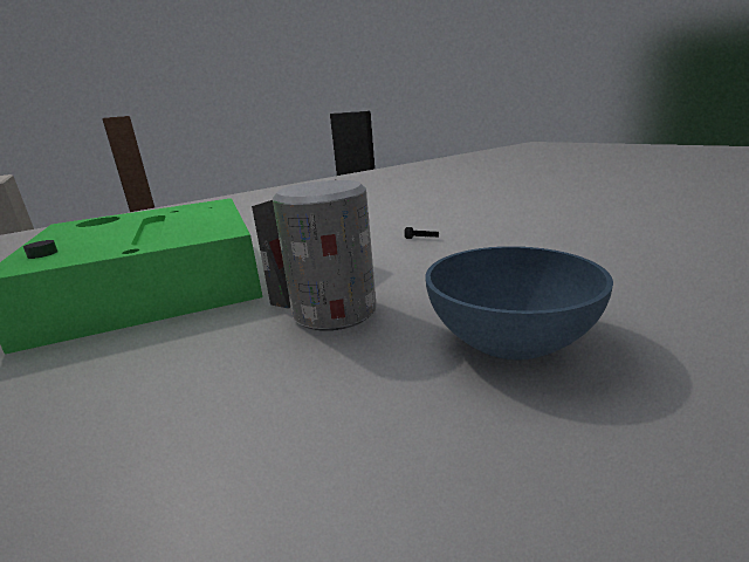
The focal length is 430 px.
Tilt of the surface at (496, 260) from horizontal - 78°
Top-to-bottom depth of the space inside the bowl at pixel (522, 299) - 4.9 cm
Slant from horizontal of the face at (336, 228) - 90°
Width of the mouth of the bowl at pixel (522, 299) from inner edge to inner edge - 11.5 cm
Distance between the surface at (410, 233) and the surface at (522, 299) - 24.0 cm
